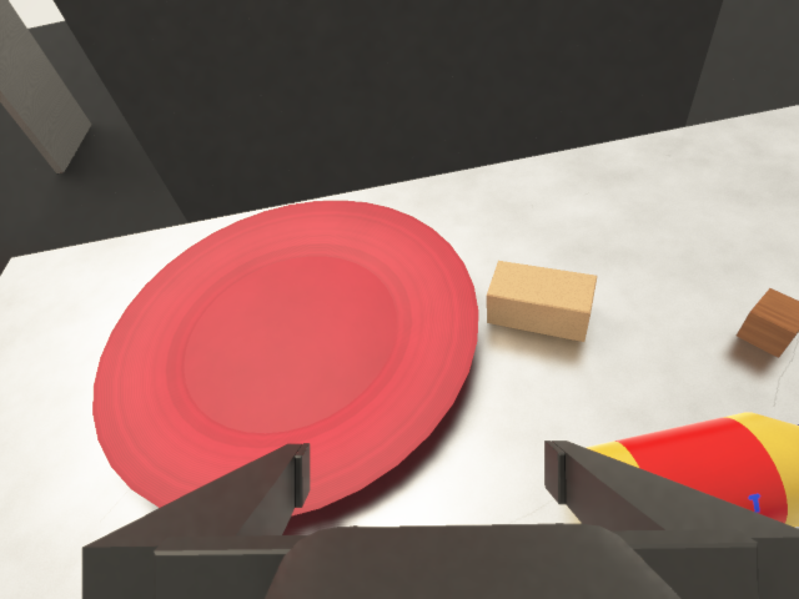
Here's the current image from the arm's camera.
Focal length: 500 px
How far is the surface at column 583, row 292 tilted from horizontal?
~0 deg
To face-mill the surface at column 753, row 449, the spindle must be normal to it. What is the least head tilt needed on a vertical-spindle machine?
~2 deg
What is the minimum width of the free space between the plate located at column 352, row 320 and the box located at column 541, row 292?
~0.005 metres
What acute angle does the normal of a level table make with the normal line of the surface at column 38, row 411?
~0 deg
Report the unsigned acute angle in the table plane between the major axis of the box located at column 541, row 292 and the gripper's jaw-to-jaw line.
~22 deg
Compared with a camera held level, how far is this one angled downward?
~48 deg
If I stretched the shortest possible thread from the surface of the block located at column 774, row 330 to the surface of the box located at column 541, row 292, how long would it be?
~0.083 metres
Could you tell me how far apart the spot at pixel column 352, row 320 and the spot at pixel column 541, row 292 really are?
~0.129 metres
